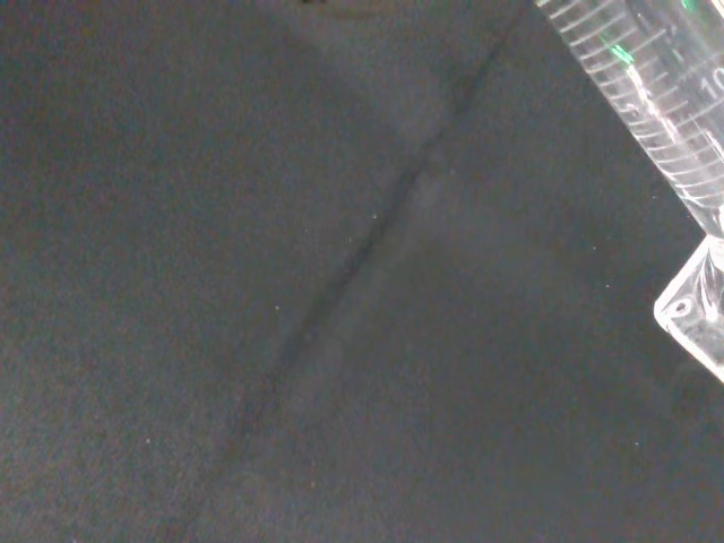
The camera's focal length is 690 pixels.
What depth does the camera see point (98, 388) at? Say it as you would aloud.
Two hundred fifty-one millimetres.

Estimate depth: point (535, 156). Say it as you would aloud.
Three hundred twenty-seven millimetres.

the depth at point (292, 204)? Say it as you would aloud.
Two hundred seventy-seven millimetres.

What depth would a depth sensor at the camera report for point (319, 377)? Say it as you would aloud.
Two hundred eighty-eight millimetres.

